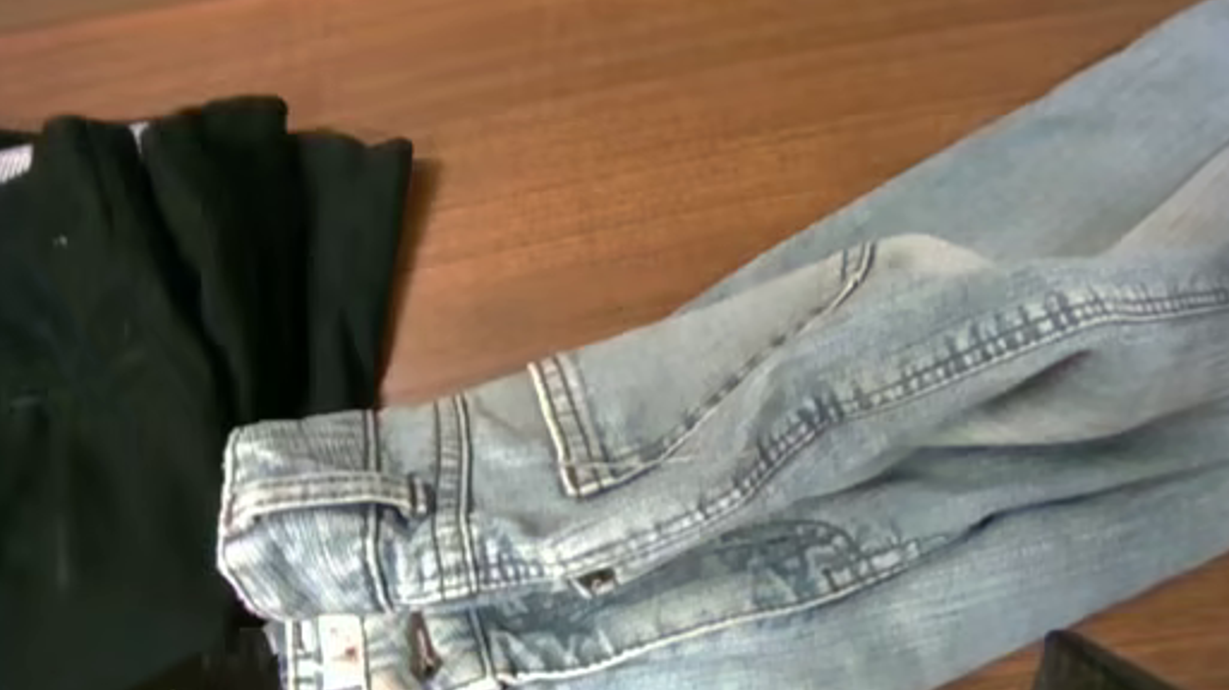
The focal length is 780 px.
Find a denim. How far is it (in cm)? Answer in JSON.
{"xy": [1057, 372], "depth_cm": 23.9}
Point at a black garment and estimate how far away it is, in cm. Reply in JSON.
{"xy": [142, 293], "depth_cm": 28.8}
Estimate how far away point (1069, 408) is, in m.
0.25
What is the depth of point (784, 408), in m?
0.22
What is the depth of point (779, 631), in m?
0.27
